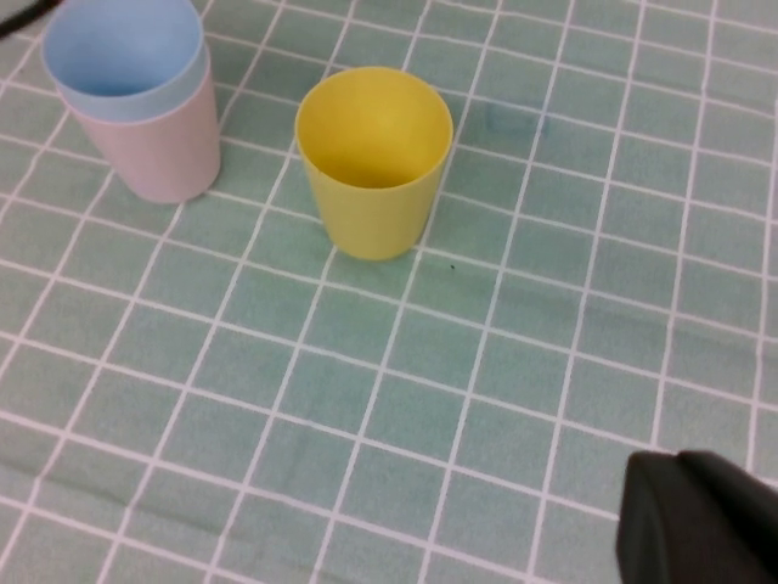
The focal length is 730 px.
the yellow cup @ [372, 158] aperture needed = 7 cm.
the yellow cup @ [372, 158] z-depth = 43 cm.
measured distance the pink cup @ [151, 151] to the blue cup @ [122, 56] = 6 cm.
